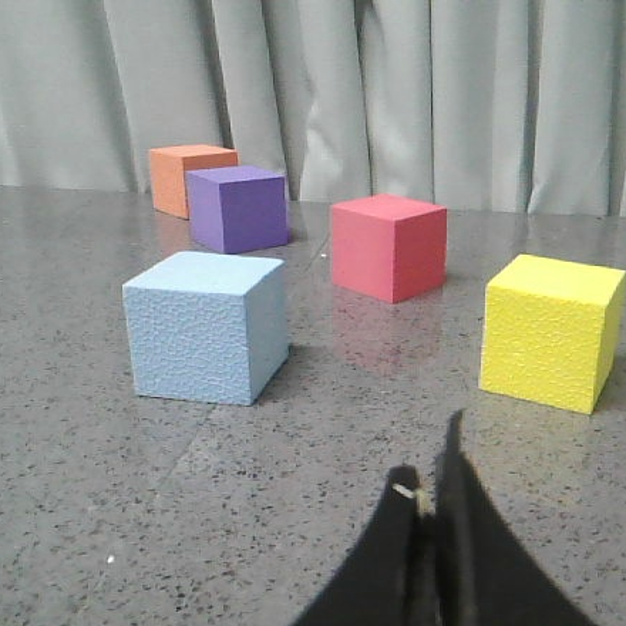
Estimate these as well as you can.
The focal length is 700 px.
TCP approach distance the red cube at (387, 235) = 14.4 inches.
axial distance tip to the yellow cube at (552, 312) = 8.8 inches.
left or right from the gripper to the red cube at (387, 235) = Left.
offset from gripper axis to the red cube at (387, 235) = Left by 1.1 inches and down by 1.5 inches.
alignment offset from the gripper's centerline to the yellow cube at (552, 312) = Right by 2.4 inches and down by 1.7 inches.
